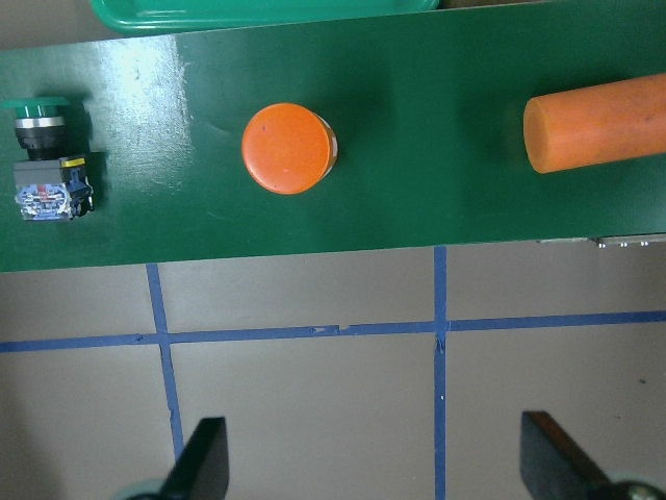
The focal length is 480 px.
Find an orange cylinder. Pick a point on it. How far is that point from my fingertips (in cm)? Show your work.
Where the fingertips would meet: pixel (370, 424), depth ≈ 16.0 cm
Orange cylinder: pixel (611, 122), depth ≈ 26.9 cm
Ahead = object depth − fingertip depth = 26.9 − 16.0 = 10.9 cm
Right of the fingertips ≈ 14.2 cm
Down from the fingertips ≈ -12.9 cm
Total distance = √(ahead² + right² + down²) = √(10.9² + 14.2² + (-12.9)²) = 22.1 cm
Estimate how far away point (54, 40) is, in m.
0.379
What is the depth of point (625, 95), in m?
0.269
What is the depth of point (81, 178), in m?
0.317
